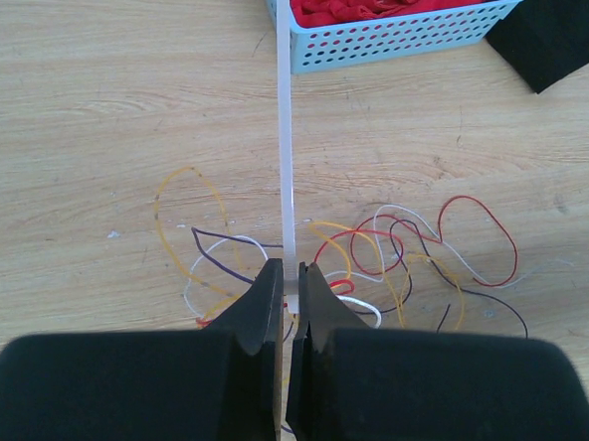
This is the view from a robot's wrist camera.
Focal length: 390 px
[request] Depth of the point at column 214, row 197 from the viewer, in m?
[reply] 0.414
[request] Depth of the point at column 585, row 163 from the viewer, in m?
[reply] 0.495
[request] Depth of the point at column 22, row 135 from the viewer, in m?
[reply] 0.404
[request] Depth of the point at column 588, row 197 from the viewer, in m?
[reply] 0.480
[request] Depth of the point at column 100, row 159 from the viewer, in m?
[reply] 0.409
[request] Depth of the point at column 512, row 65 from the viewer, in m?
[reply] 0.521
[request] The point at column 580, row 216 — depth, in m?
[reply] 0.471
